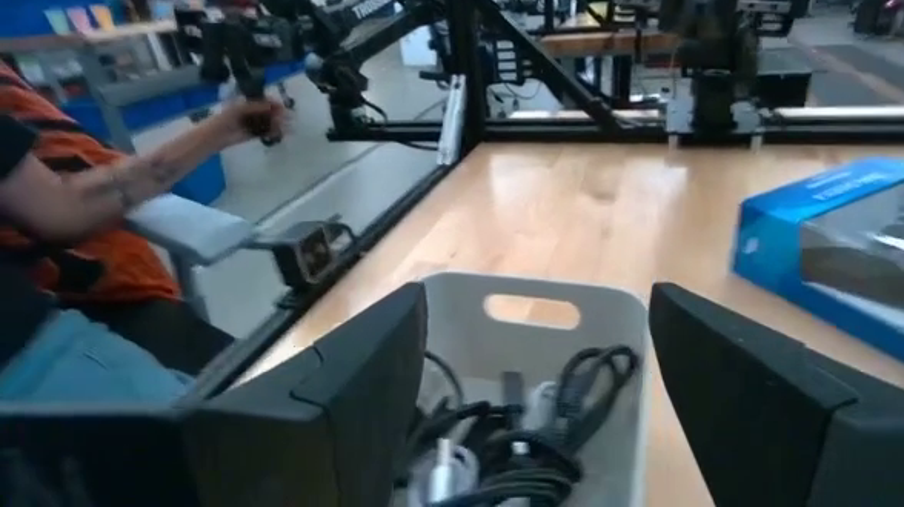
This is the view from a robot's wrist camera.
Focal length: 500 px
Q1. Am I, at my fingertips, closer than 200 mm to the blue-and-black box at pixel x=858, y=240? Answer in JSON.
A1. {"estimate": false}

